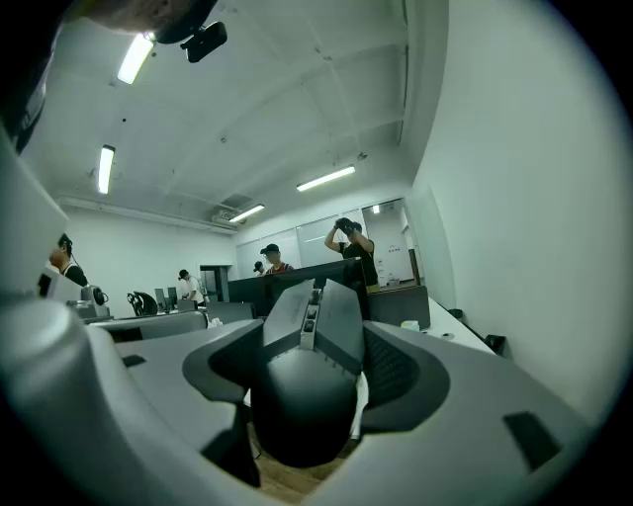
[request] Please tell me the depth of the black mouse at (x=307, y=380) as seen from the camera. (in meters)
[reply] 0.06 meters
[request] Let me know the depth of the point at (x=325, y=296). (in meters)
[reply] 0.10 meters
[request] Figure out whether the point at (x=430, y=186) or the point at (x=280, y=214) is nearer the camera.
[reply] The point at (x=430, y=186)
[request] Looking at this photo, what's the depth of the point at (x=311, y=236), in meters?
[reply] 3.46 meters
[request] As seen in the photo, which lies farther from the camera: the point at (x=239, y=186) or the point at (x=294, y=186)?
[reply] The point at (x=294, y=186)
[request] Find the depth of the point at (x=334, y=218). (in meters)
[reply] 3.24 meters
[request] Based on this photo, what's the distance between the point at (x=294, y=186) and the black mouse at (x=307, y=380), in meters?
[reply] 3.96 meters
